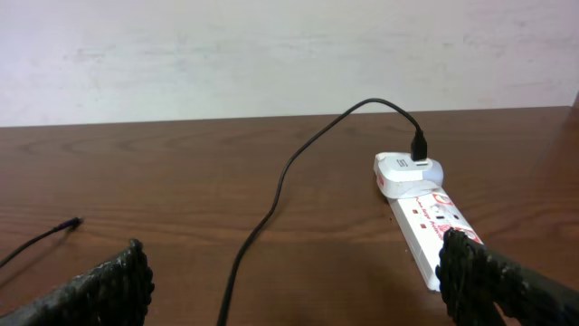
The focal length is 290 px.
<question>By how much, and which way, is the white adapter seen at column 409, row 179 off to the side of the gripper?
Options: right by 133 mm | left by 133 mm</question>
<answer>right by 133 mm</answer>
<question>How far ahead of your fingertips is the white adapter seen at column 409, row 179, counting only the way the gripper faces?
Options: 63 mm | 212 mm | 115 mm</question>
<answer>212 mm</answer>
